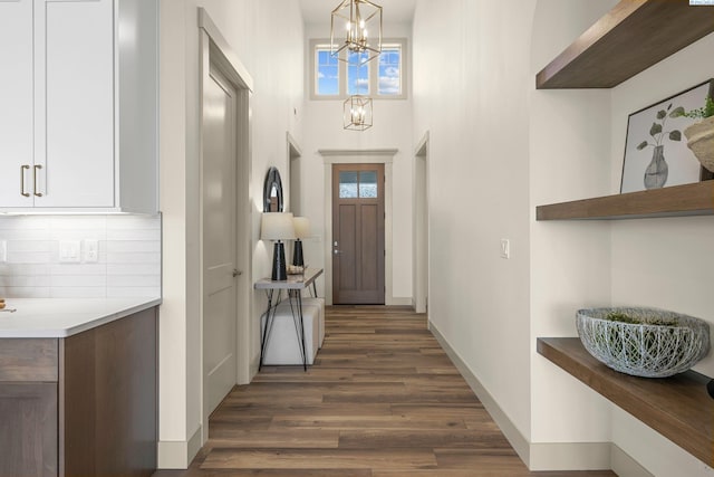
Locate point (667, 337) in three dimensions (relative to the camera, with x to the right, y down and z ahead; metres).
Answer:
(1.06, 0.34, 1.66)

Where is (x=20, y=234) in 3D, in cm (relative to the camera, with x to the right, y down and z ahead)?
(-168, -2, 244)

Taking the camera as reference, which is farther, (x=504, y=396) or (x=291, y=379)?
(x=291, y=379)

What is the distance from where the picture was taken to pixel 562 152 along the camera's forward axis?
243cm

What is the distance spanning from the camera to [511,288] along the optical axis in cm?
274

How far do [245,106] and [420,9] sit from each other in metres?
3.96

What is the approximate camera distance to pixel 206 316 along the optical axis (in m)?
3.06

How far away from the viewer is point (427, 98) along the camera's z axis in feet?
19.5

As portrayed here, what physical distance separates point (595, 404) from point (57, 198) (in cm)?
272

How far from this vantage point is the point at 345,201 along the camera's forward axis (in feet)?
26.2

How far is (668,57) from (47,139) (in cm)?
264

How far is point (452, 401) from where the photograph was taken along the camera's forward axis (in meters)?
3.44

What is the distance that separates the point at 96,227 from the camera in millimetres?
2416

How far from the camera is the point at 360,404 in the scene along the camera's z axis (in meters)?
3.38

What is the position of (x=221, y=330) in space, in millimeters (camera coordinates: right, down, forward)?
(-965, 651, 3480)

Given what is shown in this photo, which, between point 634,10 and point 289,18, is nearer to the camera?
point 634,10

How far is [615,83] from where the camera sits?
232cm

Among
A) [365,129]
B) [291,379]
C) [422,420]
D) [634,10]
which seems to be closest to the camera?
[634,10]

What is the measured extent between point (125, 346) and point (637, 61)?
8.21ft

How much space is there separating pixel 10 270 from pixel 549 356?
8.66ft

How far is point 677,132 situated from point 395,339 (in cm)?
397

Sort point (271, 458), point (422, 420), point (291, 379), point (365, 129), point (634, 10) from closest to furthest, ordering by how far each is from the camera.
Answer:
1. point (634, 10)
2. point (271, 458)
3. point (422, 420)
4. point (291, 379)
5. point (365, 129)
